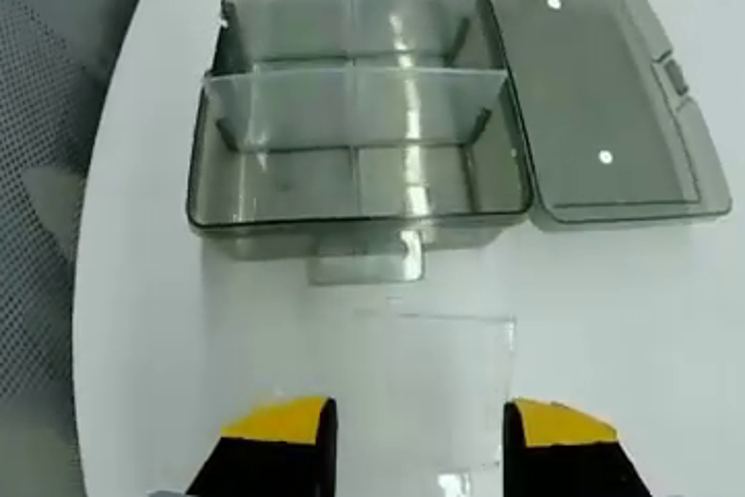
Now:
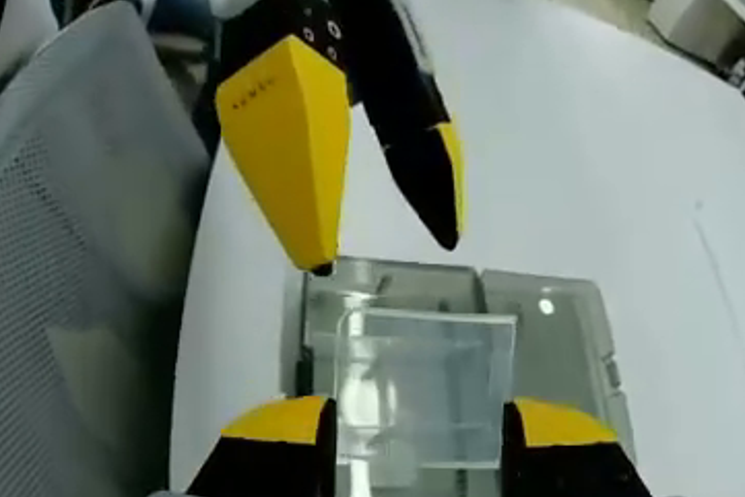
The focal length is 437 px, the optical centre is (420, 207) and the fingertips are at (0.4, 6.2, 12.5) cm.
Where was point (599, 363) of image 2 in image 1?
[654, 65]
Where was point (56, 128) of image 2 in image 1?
out of view
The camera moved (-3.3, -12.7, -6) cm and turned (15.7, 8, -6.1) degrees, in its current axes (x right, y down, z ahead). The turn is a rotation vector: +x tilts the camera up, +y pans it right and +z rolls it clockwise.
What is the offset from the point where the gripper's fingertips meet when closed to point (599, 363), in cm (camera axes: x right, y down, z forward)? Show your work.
Same point in image 1: (654, 65)
Lens distortion: too large to triangulate
Estimated depth ≈ 30.4 cm
Right of the camera ≈ 13.9 cm
Down from the camera ≈ 12.2 cm
From the fingertips = (right, down, depth) - fingertips = (13.9, 12.2, 30.4) - (0.4, 6.2, 12.5) = (13.5, 6.0, 17.9) cm
Between the fingers? no
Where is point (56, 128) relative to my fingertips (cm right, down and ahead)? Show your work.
Same point in image 1: out of view, so can't triangulate
Estimated depth ≈ 17.9 cm
Right of the camera ≈ -20.3 cm
Down from the camera ≈ -4.4 cm
From the fingertips = (right, down, depth) - fingertips = (-20.3, -4.4, 17.9) - (0.4, 6.2, 12.5) = (-20.7, -10.6, 5.4) cm
Between the fingers? no
